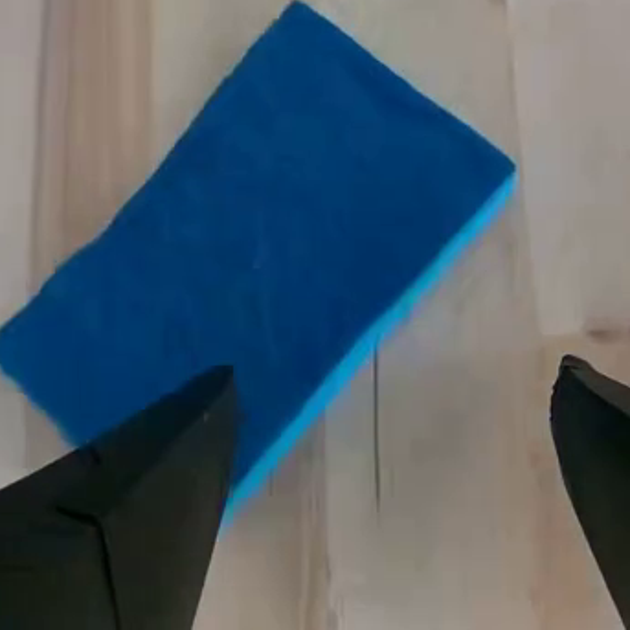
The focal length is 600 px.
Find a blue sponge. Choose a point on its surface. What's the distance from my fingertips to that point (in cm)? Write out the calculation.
Where the fingertips would meet: at (407, 397), depth ≈ 10.9 cm
Blue sponge: at (324, 190), depth ≈ 12.4 cm
Forward = object depth - fingertip depth = 12.4 - 10.9 = 1.5 cm
Right of the fingertips ≈ -1.6 cm
Down from the fingertips ≈ -4.0 cm
Straight-line distance = √(forward² + right² + down²) = √(1.5² + (-1.6)² + (-4.0)²) = 4.6 cm
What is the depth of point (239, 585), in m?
0.127
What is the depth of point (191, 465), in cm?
8.1
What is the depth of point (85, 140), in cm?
15.4
